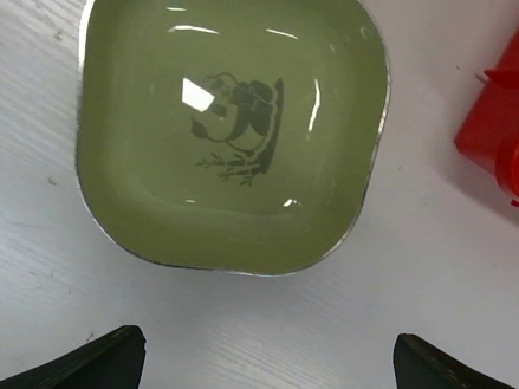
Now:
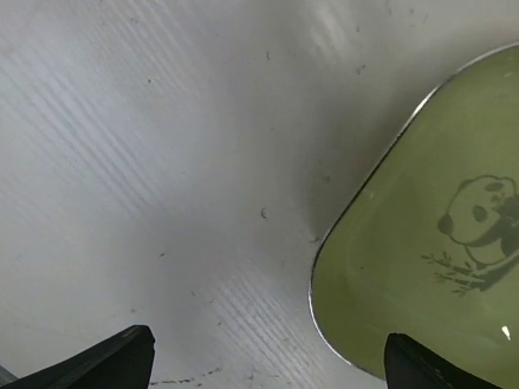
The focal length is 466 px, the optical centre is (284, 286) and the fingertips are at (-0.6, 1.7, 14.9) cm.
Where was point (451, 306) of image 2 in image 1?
[247, 197]
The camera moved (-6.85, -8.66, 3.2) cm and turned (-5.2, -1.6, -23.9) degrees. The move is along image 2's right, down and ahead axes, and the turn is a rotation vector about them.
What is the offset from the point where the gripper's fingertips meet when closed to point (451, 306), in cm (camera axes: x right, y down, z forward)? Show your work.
Match in image 1: (247, 197)
Lens distortion: small
With the camera's turn undone = (247, 197) rotated by (5.2, 1.6, 23.9) degrees = (308, 149)
Parallax in y = 149 − 306 = -157 px
Pixels from centre = 149 − 286 = -137 px
Depth = (focal length × move down − pixels from centre × move ahead) ÷ parallax = (466 × (-8.66) − (-137) × 3.2) ÷ (-157) = (-4035.56 − (-438.4)) ÷ (-157) = -3597.16 ÷ (-157) = 22.9 cm
Right of the camera = (x − centre x) × depth ÷ focal length = (451 − 284) × 22.9 ÷ 466 = 8.2 cm
Down from the camera = (y − centre y) × depth ÷ focal length = (306 − 286) × 22.9 ÷ 466 = 1.0 cm
From the fingertips = (right, down, depth) − fingertips = (8.2, 1.0, 22.9) − (-0.6, 1.7, 14.9) = (8.8, -0.7, 8.0) cm
Between the fingers? no
